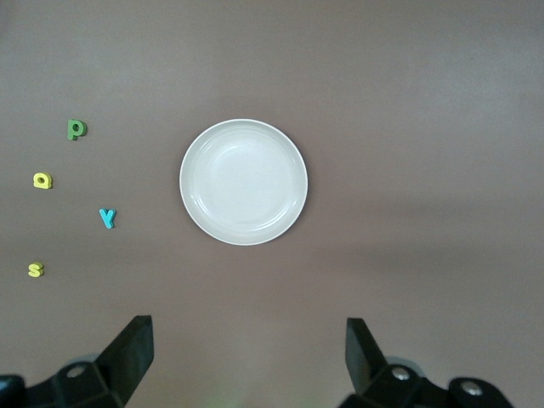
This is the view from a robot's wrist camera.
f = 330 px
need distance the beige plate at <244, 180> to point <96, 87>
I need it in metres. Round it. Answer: around 0.27 m
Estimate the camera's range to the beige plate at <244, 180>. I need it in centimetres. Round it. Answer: around 53 cm
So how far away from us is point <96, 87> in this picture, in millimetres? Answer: around 505 mm
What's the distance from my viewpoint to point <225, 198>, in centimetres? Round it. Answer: around 54 cm
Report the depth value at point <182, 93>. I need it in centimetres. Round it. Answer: around 50 cm
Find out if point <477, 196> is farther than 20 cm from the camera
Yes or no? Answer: yes
